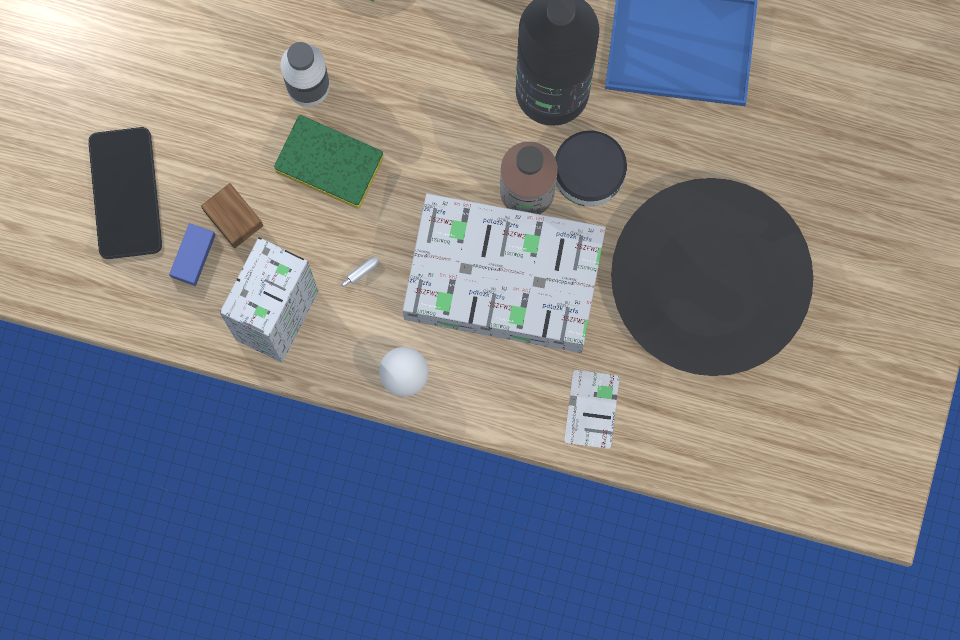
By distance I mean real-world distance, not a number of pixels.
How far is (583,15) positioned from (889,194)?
475 mm

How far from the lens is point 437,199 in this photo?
8.844 feet

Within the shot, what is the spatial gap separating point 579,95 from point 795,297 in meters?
0.343

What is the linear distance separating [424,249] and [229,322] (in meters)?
0.246

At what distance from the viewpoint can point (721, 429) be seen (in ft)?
8.879

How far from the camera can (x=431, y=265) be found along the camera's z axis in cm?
268.2

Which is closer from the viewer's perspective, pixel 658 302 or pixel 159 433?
pixel 658 302

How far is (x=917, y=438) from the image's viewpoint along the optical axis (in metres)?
2.704

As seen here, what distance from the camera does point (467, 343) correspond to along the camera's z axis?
2725 millimetres

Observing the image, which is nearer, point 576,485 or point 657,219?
point 657,219

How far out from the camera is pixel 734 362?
2701mm

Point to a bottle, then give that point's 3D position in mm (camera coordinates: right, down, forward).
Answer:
[305,74], at (-199, -280, 2677)

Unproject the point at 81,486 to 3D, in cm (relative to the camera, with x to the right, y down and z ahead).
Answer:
(-56.6, 23.7, 333.7)

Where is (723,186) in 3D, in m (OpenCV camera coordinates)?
(0.284, -0.156, 2.736)

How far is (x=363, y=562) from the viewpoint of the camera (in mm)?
3317

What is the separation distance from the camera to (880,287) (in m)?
2.737

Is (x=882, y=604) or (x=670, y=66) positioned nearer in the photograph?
(x=670, y=66)

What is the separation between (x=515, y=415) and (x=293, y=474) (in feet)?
2.328
